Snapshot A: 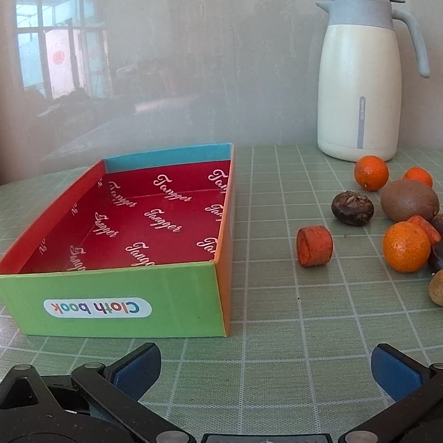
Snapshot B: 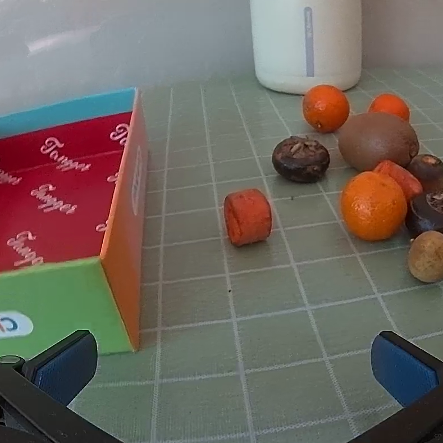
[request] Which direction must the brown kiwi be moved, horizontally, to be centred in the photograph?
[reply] Left.
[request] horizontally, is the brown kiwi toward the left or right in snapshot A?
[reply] Right.
